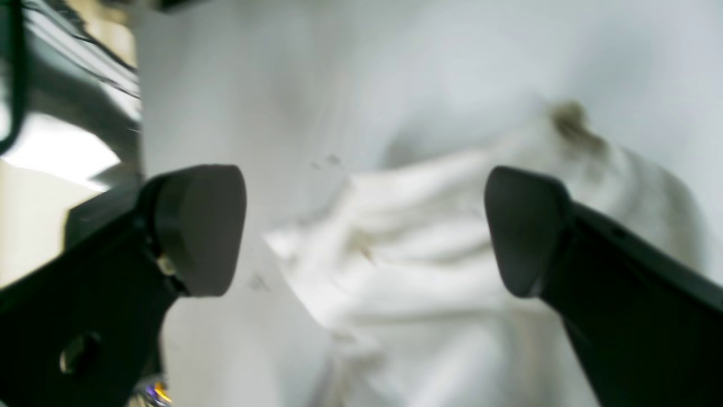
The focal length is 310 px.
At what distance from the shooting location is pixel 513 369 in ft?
0.612

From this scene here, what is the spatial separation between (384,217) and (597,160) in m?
0.149

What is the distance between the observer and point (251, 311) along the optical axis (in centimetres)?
24.1

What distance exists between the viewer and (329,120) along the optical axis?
10.82 inches

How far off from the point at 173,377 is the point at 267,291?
10.1 centimetres

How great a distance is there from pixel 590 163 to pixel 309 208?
20.5 centimetres

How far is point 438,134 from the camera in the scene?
24.4cm

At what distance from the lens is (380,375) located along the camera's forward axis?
204 mm

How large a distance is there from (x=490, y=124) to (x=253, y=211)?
0.673ft

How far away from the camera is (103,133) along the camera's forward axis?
776 millimetres

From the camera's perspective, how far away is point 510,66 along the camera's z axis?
0.243 metres

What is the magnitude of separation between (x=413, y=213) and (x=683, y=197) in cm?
16.5

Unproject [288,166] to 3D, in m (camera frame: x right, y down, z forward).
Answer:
(-0.064, -0.033, 0.272)

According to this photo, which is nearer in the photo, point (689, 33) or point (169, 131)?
point (689, 33)

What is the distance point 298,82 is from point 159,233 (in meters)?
0.265

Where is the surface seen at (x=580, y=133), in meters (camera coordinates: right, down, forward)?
(0.152, -0.049, 0.214)

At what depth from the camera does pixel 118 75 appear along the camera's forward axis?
71.6 cm

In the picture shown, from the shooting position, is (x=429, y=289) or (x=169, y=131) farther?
(x=169, y=131)

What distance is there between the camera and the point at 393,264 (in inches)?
8.80

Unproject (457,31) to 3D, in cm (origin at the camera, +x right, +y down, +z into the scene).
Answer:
(8.2, -14.8, 26.5)

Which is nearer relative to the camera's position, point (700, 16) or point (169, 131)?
point (700, 16)
